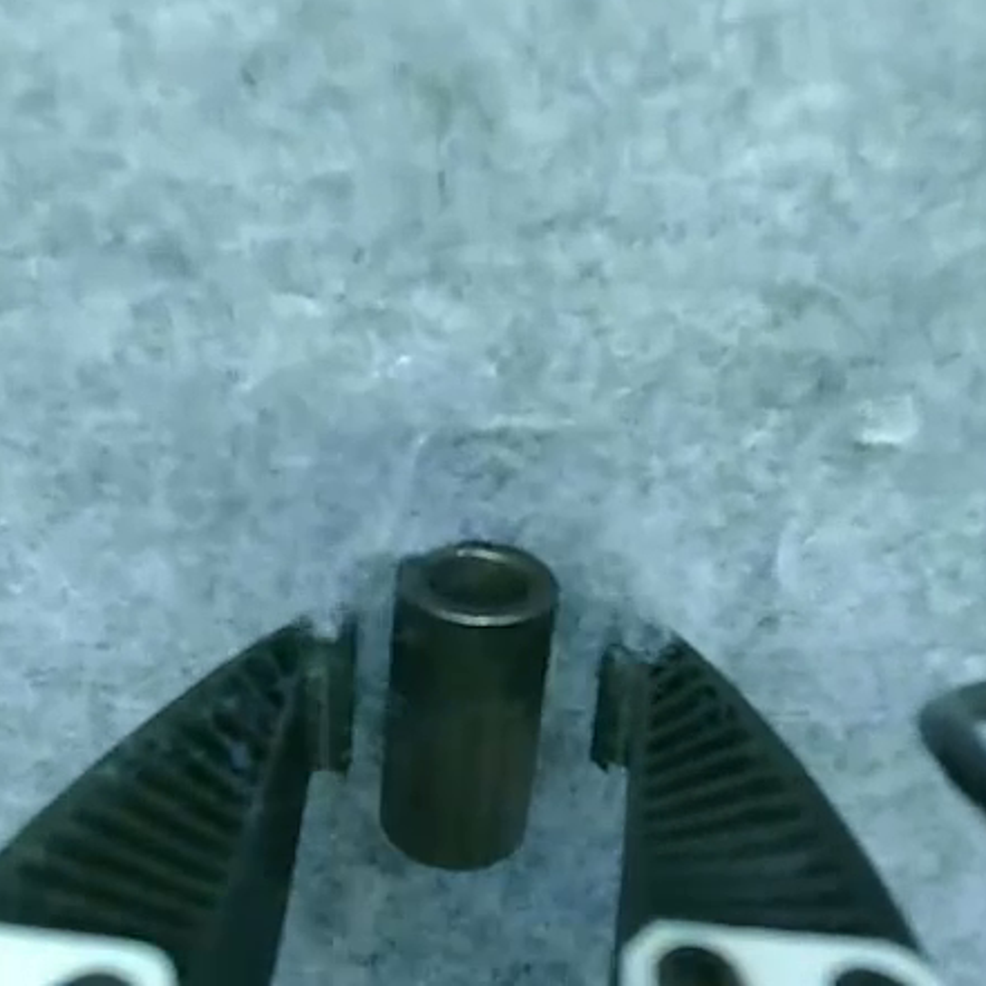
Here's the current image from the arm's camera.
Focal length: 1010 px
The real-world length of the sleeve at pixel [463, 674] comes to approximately 0.04 m.
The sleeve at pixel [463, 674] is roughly 0.02 m across.
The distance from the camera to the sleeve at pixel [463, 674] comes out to 0.11 m.
